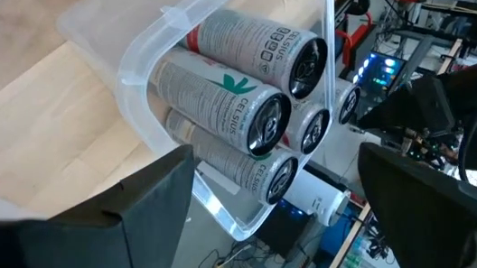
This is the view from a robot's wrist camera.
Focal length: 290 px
The distance from the fingertips to the binned cans seen at 257,118 is 11.2 centimeters.
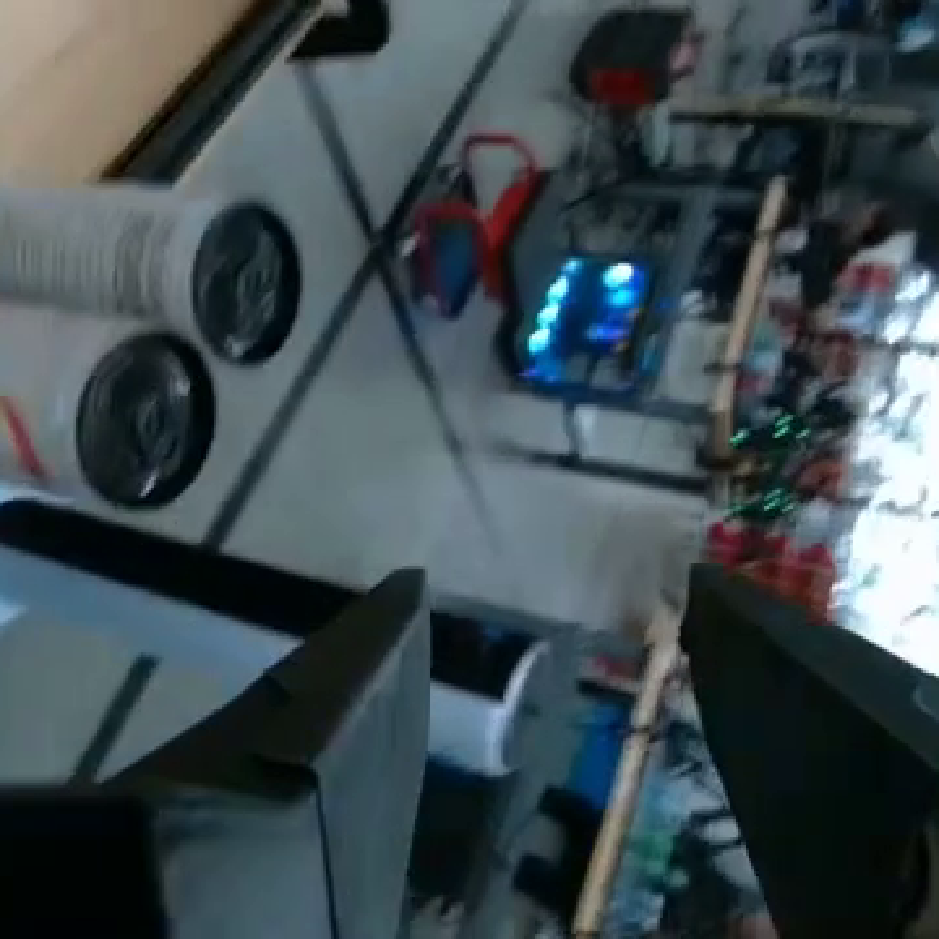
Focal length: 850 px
The distance from the fingertips to the cans seen at 66,329 is 18.2 centimeters.
